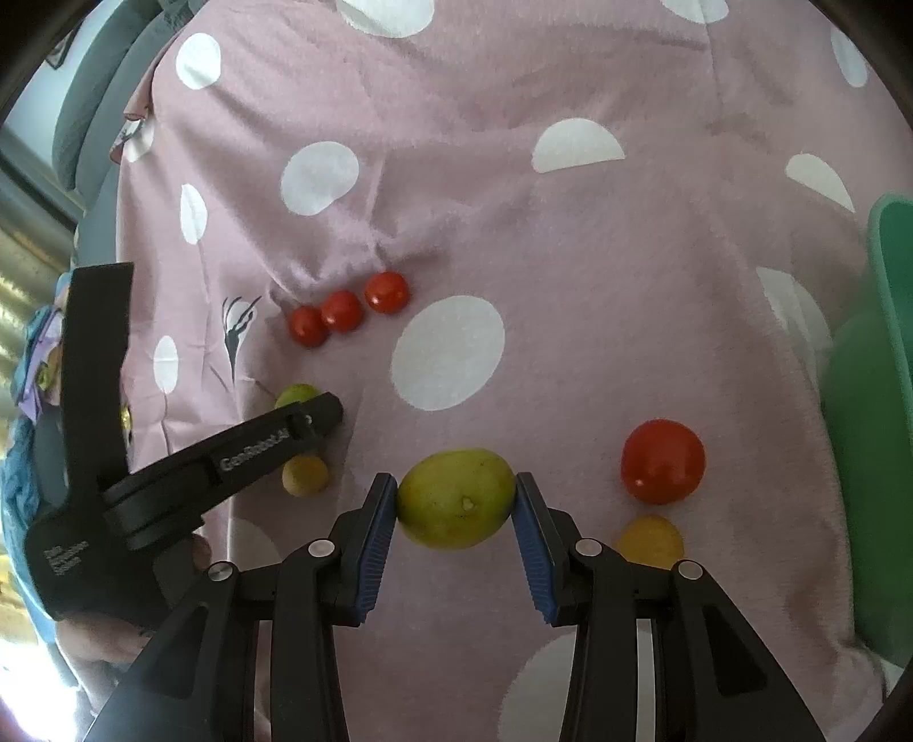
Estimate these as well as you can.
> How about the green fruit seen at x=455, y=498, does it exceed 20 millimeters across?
yes
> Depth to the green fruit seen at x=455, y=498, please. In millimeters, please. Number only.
98
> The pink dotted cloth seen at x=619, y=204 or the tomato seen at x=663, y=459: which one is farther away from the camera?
pink dotted cloth
